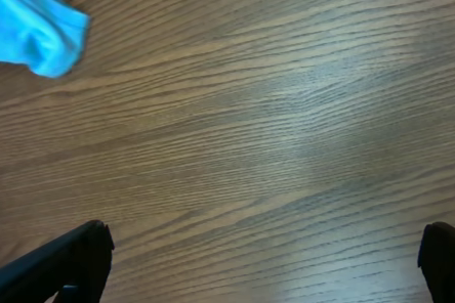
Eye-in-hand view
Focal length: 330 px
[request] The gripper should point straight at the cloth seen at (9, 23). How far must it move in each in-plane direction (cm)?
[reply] 25.8cm left, 2.0cm up
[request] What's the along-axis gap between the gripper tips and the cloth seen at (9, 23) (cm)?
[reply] roughly 26.5cm
